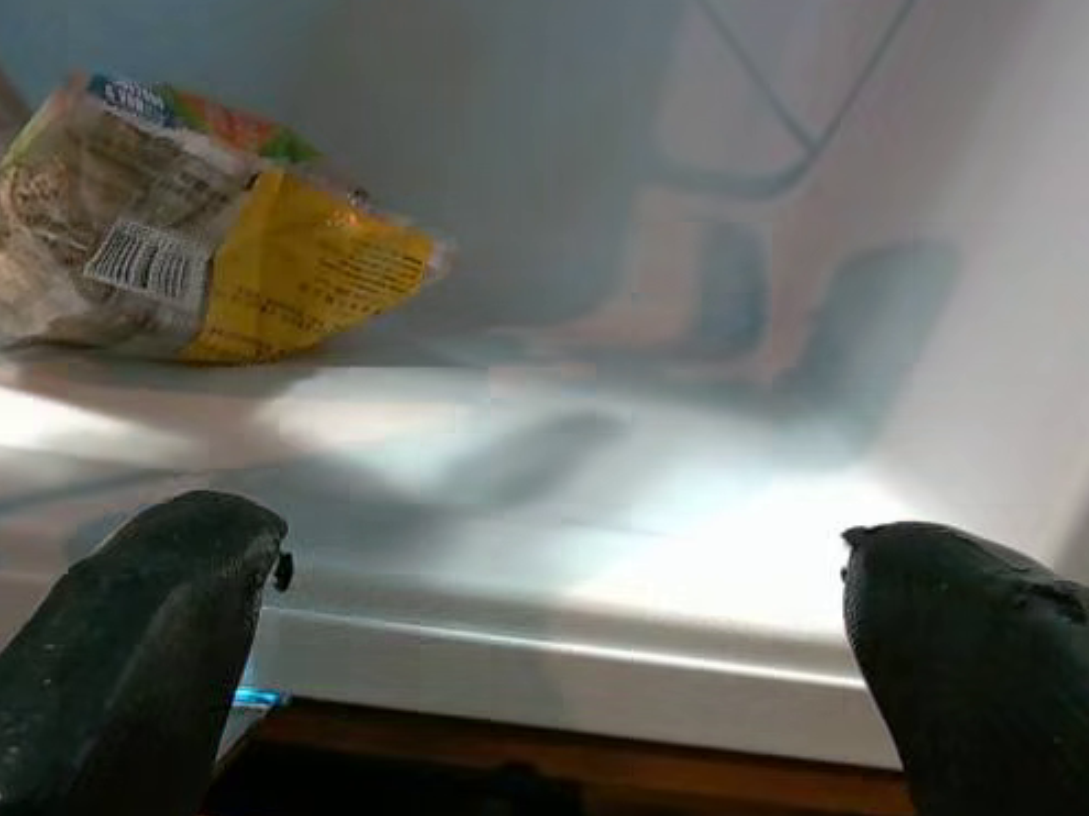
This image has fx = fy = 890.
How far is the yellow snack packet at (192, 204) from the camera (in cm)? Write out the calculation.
Physical size ≈ 7.1 cm
Opposite edges: (191, 361), (193, 93)
Size in the image = √((193 − 191)² + (361 − 93)²) = 268 px
Depth = focal length × physical size ÷ size in the image = 890 × 7.1 ÷ 268 = 23.6 cm
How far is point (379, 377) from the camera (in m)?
0.267
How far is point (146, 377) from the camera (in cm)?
24.1
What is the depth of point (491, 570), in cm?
18.5
